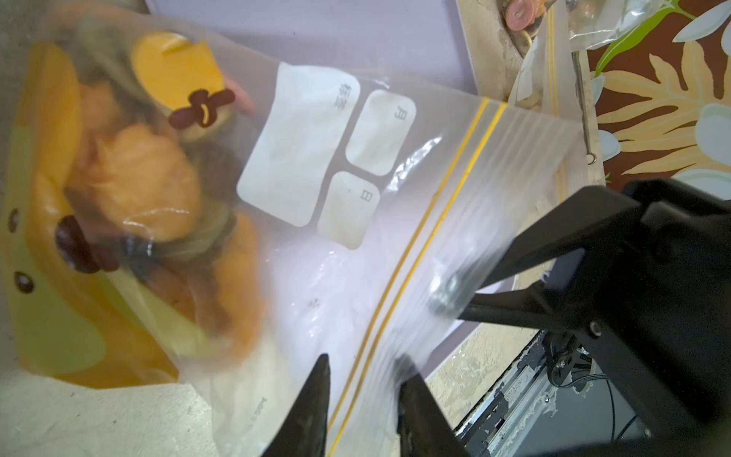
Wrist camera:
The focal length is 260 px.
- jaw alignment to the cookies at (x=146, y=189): left: 7.5 cm / up: 5.9 cm
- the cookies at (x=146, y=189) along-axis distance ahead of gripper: 2.1 cm
